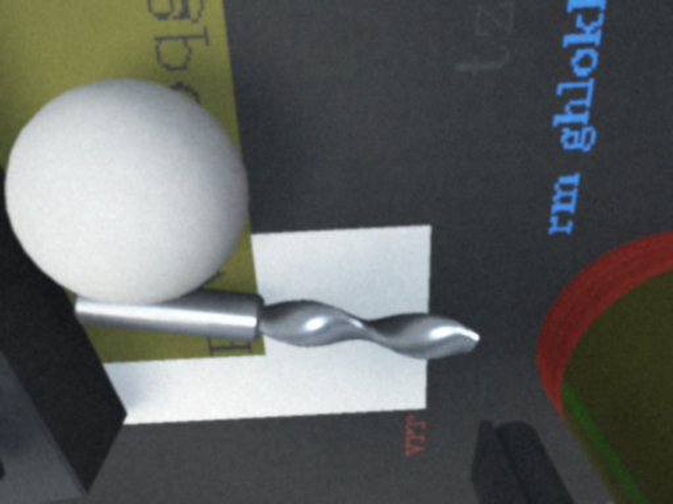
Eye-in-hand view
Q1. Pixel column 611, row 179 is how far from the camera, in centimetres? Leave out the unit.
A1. 11.3

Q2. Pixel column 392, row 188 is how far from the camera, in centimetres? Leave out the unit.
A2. 11.3

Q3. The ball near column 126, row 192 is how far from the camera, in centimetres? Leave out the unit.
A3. 7.3

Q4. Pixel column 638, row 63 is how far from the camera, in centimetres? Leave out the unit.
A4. 10.4

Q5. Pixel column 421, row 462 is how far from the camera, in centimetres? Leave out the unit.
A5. 14.7

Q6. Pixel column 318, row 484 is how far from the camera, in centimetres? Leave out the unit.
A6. 15.0

